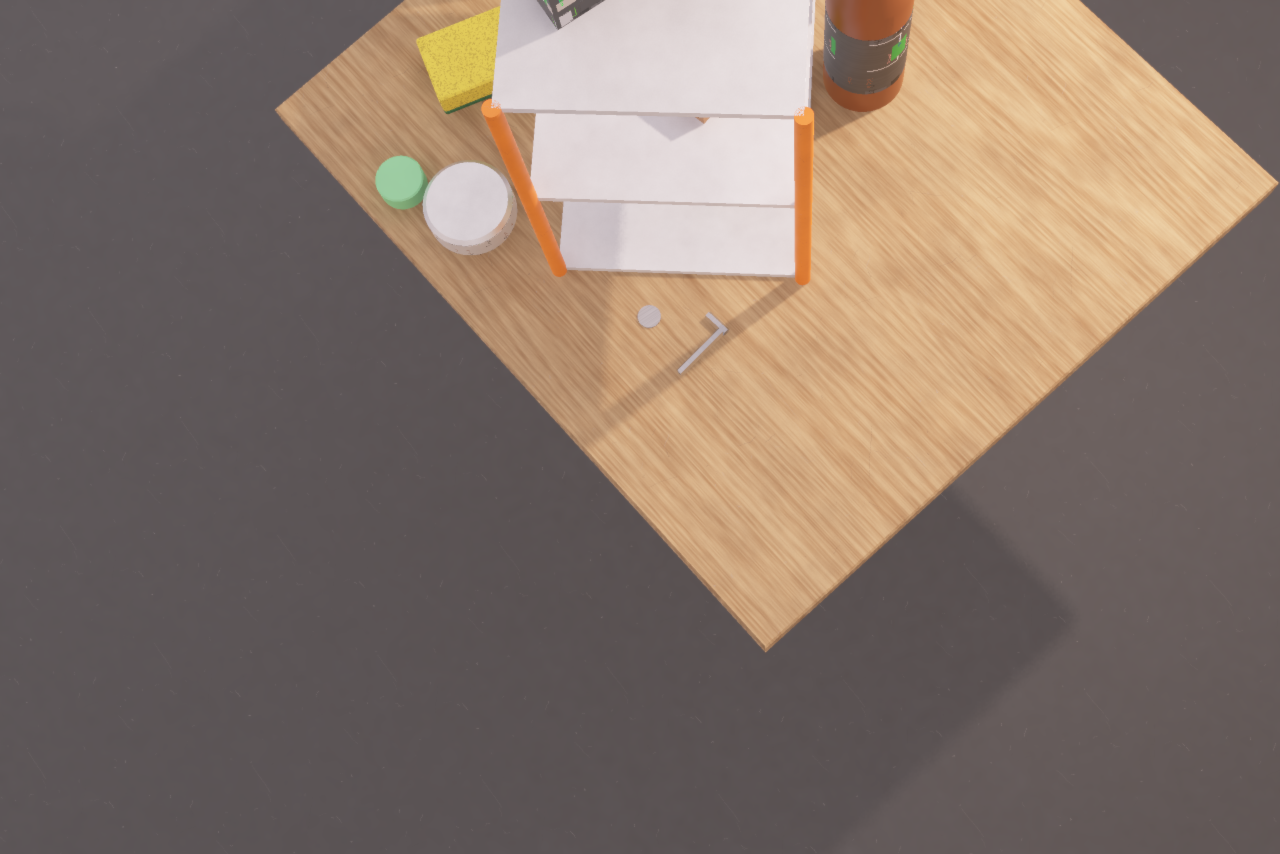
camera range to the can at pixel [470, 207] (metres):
1.6
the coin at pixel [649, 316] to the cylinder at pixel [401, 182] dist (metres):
0.3
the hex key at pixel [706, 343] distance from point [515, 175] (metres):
0.3
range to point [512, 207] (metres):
1.6
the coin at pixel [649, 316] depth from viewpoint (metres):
1.6
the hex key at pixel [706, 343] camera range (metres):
1.6
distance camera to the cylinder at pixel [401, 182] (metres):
1.6
